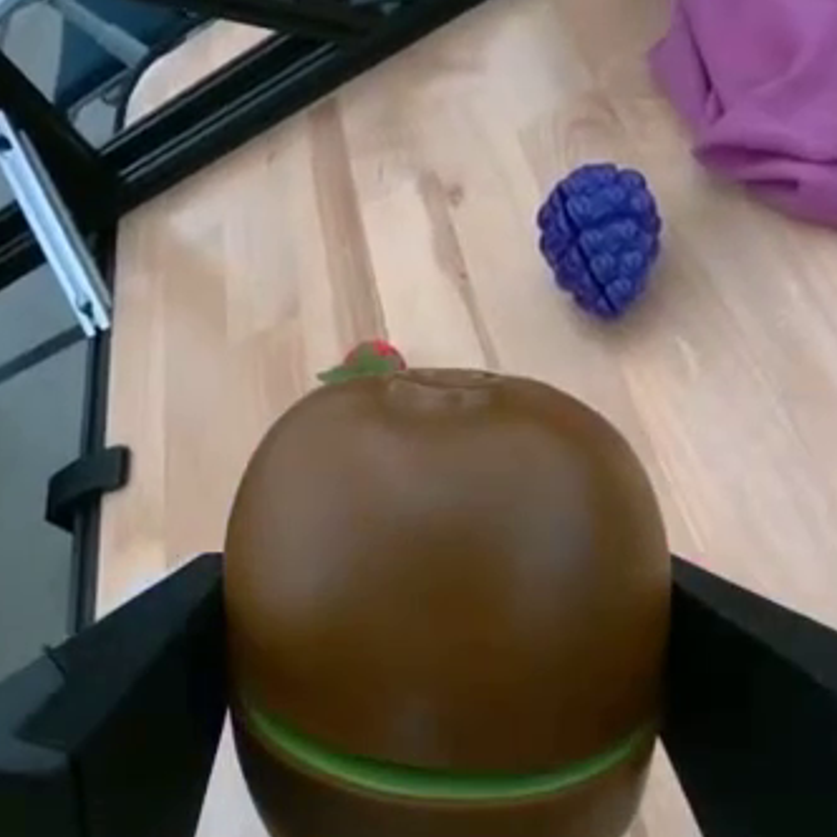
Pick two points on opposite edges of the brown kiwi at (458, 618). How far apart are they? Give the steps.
Real size ≈ 4.9 cm
Opposite edges: (228, 618), (669, 618)
Size in pixels = 669 - 228 = 441 px
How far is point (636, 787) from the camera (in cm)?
9.2
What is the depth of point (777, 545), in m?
0.281
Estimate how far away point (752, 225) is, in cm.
34.5
